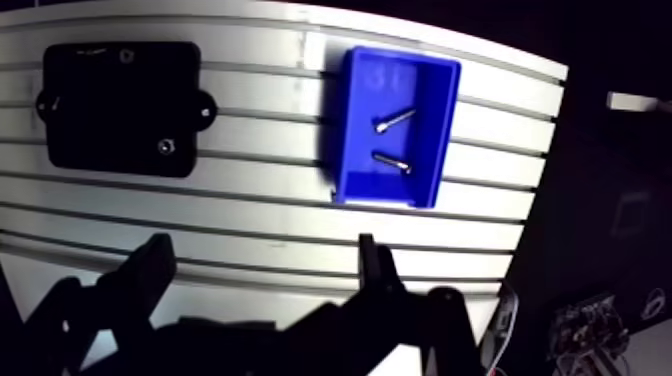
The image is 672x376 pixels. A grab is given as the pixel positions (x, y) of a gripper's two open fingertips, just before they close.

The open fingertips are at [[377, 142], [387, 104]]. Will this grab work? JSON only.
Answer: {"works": true}

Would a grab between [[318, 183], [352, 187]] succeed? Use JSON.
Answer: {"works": false, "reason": "off_balance"}

